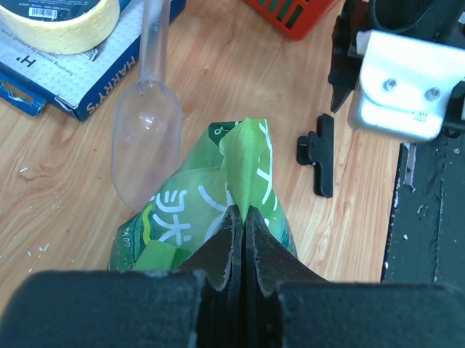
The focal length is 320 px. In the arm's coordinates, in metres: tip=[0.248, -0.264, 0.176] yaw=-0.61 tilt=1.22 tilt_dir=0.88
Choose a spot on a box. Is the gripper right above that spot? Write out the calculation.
Box: pixel (68, 81)
Where the gripper would land: (243, 213)
Gap right in the picture ~ -0.137 m
Gap up in the picture ~ 0.140 m
Picture right, in the arm's axes = (cos(yaw), sin(yaw)) = (cos(-0.61), sin(-0.61)) = (0.820, -0.573)
Picture up, in the arm's axes = (-sin(yaw), cos(yaw)) = (0.573, 0.820)
Move = gap right * picture right + gap up * picture up = -0.137 * (0.820, -0.573) + 0.140 * (0.573, 0.820) = (-0.032, 0.193) m
New position = tip + move = (0.248, -0.264) + (-0.032, 0.193) = (0.216, -0.071) m
Length of the move = sqrt((-0.032)**2 + 0.193**2) = 0.196 m
Lined up (within 0.02 m)? 0.196 >= 0.02, so no
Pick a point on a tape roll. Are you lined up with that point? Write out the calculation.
Tape roll: pixel (62, 27)
Where the gripper would land: (243, 213)
Gap right in the picture ~ -0.134 m
Gap up in the picture ~ 0.165 m
Picture right, in the arm's axes = (cos(yaw), sin(yaw)) = (cos(-0.61), sin(-0.61)) = (0.820, -0.573)
Picture up, in the arm's axes = (-sin(yaw), cos(yaw)) = (0.573, 0.820)
Move = gap right * picture right + gap up * picture up = -0.134 * (0.820, -0.573) + 0.165 * (0.573, 0.820) = (-0.015, 0.212) m
New position = tip + move = (0.248, -0.264) + (-0.015, 0.212) = (0.233, -0.052) m
Length of the move = sqrt((-0.015)**2 + 0.212**2) = 0.213 m
Lined up (within 0.02 m)? 0.213 >= 0.02, so no
